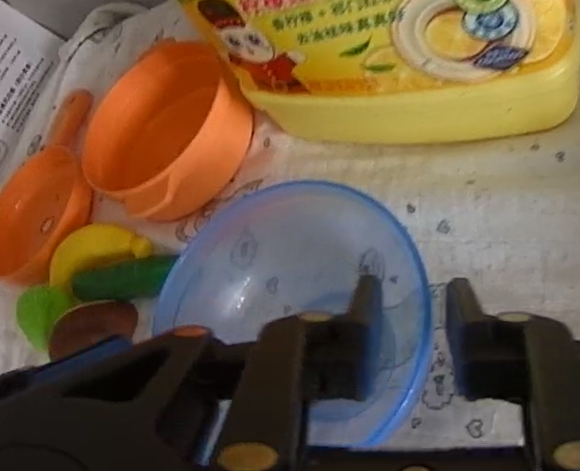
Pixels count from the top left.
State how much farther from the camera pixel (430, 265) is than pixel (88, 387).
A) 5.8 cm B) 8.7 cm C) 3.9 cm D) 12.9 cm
D
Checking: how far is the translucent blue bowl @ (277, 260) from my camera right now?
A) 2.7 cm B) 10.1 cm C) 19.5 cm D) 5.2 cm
C
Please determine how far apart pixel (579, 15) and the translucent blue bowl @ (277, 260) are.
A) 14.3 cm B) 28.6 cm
A
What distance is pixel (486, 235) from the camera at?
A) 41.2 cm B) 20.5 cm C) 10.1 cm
B
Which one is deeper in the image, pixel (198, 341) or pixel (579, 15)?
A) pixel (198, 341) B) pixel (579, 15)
B
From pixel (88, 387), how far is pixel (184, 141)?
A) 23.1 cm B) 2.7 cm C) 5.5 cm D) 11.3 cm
A
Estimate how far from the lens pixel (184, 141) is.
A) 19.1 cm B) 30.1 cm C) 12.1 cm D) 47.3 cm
B
